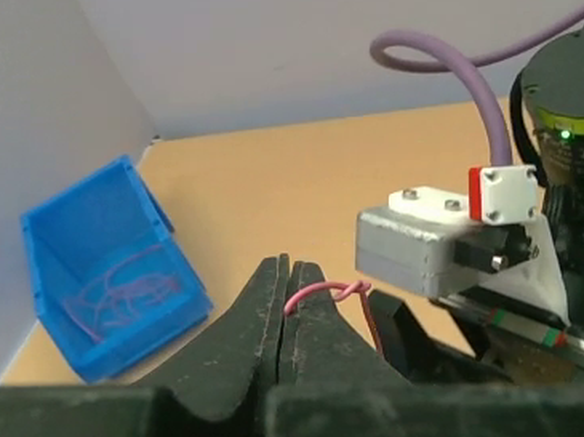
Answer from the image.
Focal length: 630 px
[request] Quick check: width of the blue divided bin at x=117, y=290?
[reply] 152mm.
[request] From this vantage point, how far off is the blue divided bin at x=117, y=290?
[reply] 773mm.
